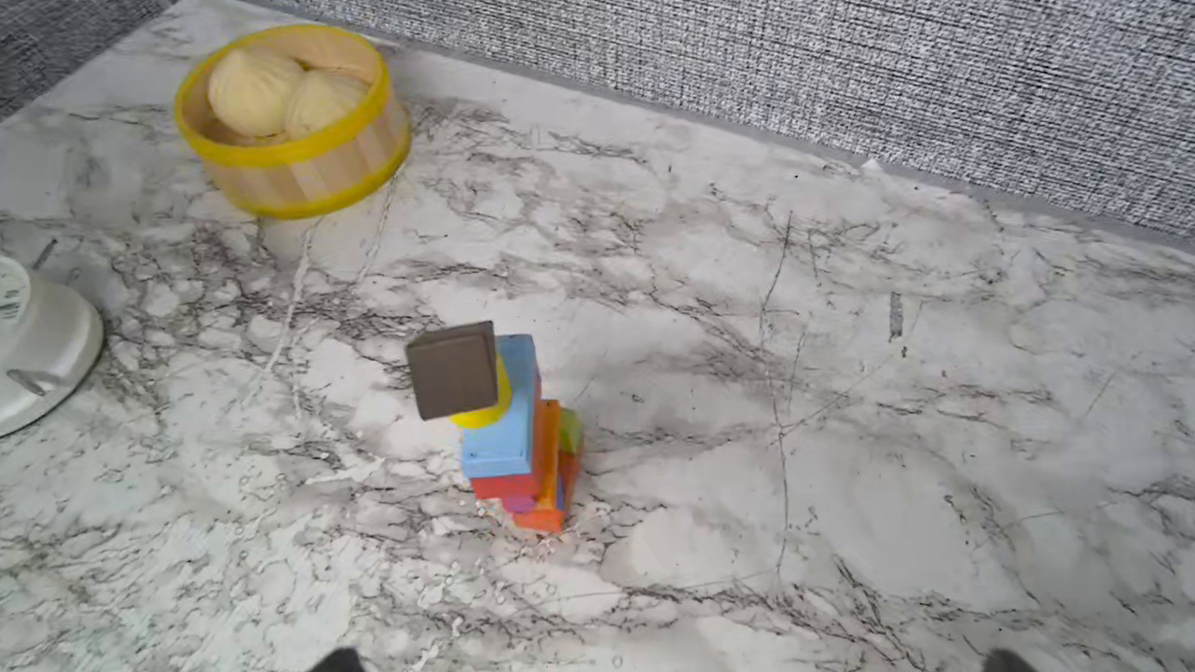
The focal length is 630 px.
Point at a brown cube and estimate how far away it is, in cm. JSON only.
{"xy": [450, 355], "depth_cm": 23.5}
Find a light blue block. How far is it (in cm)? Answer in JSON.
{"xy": [493, 448], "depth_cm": 26.5}
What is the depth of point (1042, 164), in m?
0.549
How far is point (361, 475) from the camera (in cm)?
39.8
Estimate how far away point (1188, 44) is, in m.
0.452
